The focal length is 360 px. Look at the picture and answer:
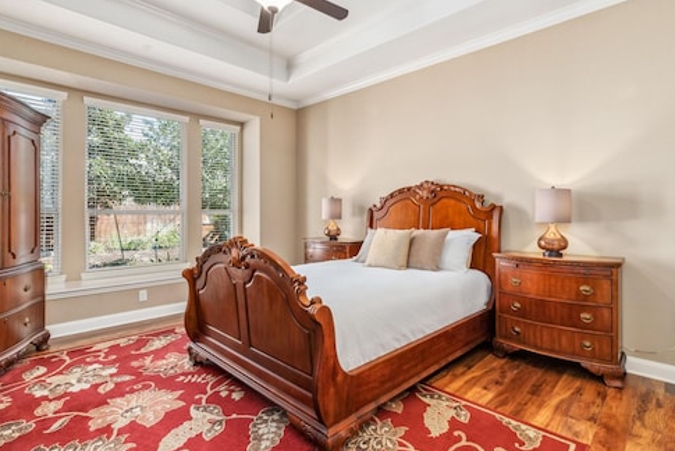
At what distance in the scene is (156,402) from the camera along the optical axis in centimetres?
241

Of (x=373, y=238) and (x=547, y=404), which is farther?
(x=373, y=238)

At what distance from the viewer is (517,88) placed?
3328 mm

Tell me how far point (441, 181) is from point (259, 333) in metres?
2.60

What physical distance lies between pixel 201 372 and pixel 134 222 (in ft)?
8.11

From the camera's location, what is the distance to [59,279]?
12.8ft

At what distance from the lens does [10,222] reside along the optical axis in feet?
9.67

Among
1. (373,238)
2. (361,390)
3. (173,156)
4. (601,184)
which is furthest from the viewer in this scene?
(173,156)

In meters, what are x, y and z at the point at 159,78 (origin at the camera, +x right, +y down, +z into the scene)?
(-2.05, -1.70, 4.23)

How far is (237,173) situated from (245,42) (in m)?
1.85

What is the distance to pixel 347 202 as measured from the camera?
16.4 ft

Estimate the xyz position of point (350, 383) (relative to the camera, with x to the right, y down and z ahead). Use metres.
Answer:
(0.07, 0.82, 1.91)

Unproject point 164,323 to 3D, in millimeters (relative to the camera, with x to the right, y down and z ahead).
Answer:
(-1931, 1096, 4180)

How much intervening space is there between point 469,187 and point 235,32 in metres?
3.09

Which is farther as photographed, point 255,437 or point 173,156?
point 173,156

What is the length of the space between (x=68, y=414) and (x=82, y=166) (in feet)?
9.06

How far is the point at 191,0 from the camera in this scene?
346cm

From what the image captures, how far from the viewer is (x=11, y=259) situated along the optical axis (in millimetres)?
2957

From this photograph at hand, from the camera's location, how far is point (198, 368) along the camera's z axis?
2.94 m

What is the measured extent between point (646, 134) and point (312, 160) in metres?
3.93

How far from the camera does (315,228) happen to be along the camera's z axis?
5.50 m

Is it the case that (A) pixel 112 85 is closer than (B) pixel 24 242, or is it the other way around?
(B) pixel 24 242

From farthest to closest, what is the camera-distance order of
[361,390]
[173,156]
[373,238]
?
[173,156]
[373,238]
[361,390]
